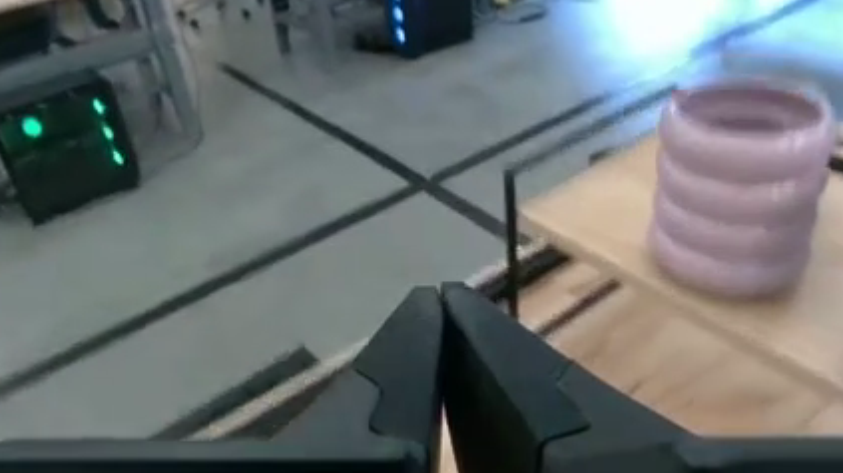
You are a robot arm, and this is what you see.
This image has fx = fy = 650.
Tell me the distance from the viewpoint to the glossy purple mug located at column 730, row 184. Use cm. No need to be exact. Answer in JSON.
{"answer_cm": 34}
